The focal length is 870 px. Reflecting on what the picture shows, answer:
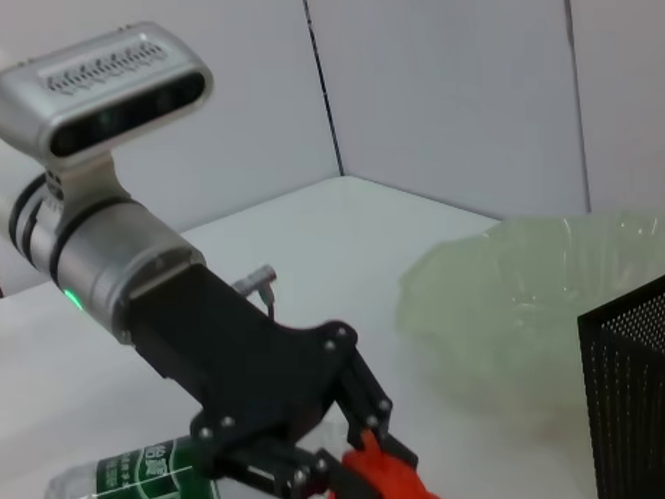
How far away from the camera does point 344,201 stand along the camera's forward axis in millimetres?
953

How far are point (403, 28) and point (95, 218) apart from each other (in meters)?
0.501

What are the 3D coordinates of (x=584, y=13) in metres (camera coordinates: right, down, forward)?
(0.181, -0.170, 0.627)

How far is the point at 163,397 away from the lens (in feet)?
2.060

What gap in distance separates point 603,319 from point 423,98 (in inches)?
19.32

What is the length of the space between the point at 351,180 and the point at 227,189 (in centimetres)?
14.4

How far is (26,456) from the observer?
59.4 cm

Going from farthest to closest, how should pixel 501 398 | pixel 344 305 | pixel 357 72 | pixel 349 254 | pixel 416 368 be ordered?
pixel 357 72, pixel 349 254, pixel 344 305, pixel 416 368, pixel 501 398

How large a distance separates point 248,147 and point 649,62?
50.4 centimetres

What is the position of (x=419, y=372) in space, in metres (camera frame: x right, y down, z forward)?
(0.058, 0.083, 0.586)

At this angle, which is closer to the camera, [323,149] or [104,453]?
[104,453]

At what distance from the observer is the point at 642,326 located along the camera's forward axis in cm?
40.1

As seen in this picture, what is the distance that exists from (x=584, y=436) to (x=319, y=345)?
200 mm

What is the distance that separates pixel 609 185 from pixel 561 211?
2.61 inches

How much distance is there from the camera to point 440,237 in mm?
798

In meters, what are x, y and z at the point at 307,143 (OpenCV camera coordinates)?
(-0.029, -0.124, 1.021)

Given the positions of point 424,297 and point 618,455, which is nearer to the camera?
point 618,455

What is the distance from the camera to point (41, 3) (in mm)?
854

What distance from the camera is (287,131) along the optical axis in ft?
3.300

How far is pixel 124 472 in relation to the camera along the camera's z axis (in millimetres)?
441

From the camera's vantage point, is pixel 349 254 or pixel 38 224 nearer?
pixel 38 224

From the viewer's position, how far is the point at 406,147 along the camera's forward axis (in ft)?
2.982

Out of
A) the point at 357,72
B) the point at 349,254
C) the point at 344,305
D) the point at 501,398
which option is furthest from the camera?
the point at 357,72
